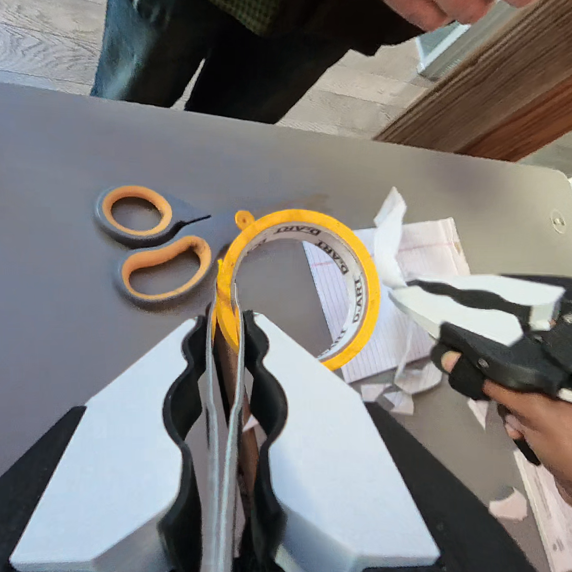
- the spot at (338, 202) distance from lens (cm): 40.9
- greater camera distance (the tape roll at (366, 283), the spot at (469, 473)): spot at (469, 473)
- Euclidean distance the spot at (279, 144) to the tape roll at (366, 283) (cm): 21.5
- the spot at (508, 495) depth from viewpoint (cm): 41.9
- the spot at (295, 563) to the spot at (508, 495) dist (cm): 44.4
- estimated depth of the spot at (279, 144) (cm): 39.0
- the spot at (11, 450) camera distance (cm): 20.2
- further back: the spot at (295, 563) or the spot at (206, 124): spot at (206, 124)
